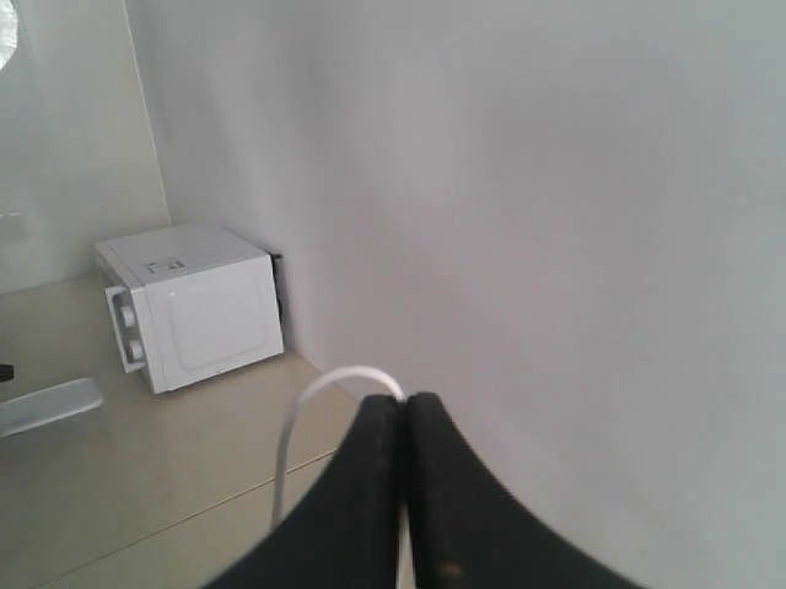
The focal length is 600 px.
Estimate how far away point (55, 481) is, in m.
1.062
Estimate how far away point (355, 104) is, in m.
0.884
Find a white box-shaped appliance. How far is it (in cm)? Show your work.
Position in the image: (184, 308)
Edge pixels: (113, 321), (275, 282)
Span in pixels = sqrt((275 - 113)^2 + (321 - 282)^2) = 167 px
Physical span: about 35.1 cm
Distance = focal length * physical span / span in pixels = 600 * 35.1 / 167 = 126.1 cm
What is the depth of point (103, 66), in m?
1.877
